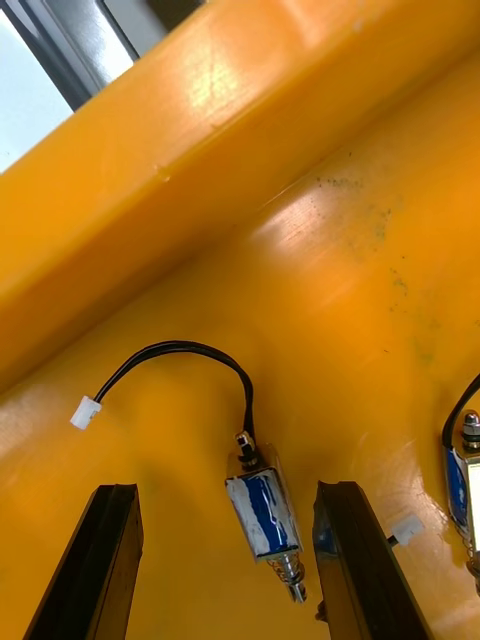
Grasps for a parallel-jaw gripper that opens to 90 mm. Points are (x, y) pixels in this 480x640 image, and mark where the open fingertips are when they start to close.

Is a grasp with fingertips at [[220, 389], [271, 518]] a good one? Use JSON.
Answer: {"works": false, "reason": "too_narrow"}

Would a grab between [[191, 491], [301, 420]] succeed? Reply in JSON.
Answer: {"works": true}

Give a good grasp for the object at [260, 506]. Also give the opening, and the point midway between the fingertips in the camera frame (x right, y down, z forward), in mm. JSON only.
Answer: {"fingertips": [[194, 499], [301, 408]], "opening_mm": 46, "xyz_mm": [5, 46, 125]}

